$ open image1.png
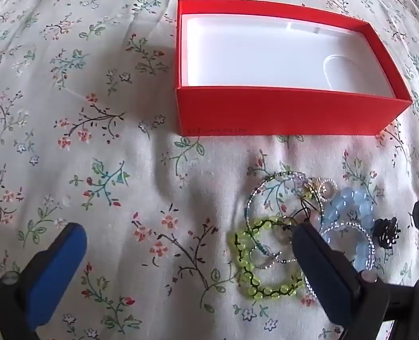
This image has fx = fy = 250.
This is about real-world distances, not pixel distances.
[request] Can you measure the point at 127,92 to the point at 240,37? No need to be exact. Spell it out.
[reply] ninety-nine millimetres
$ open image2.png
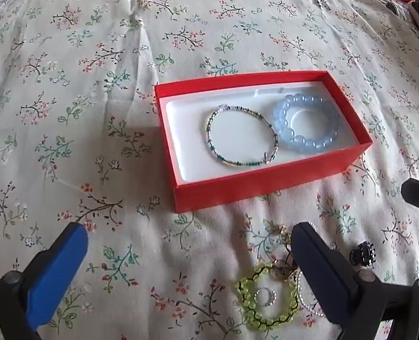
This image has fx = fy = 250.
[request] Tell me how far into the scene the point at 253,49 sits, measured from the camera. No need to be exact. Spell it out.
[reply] three hundred one millimetres
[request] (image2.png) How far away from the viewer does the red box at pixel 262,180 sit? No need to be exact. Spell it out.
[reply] one hundred seventy-nine millimetres
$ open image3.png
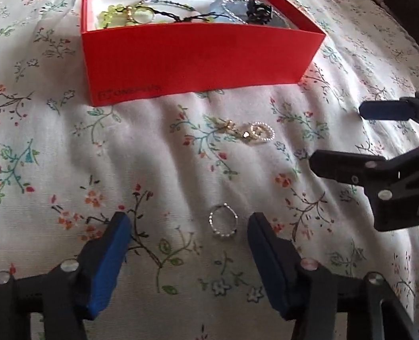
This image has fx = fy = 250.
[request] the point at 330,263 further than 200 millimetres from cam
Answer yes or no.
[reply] no
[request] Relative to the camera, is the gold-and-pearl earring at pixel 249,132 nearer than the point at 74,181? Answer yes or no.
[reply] no
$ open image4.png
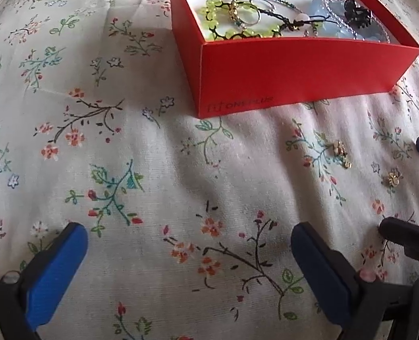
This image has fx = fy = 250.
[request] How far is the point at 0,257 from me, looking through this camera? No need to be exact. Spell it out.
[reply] ninety-five millimetres
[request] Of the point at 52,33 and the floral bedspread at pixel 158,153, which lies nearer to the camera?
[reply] the floral bedspread at pixel 158,153
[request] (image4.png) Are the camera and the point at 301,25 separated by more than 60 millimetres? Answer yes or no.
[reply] yes
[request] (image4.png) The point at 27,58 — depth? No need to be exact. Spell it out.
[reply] one hundred forty-eight millimetres
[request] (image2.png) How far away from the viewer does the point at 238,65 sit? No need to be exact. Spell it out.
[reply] two hundred eighty-seven millimetres
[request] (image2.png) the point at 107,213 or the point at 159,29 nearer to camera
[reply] the point at 107,213
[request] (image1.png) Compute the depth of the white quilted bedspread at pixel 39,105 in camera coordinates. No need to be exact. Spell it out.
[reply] one hundred seventy-three millimetres
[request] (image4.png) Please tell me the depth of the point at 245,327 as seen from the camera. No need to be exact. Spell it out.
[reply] one hundred millimetres
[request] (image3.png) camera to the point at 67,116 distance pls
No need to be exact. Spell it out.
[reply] one hundred thirty-three millimetres
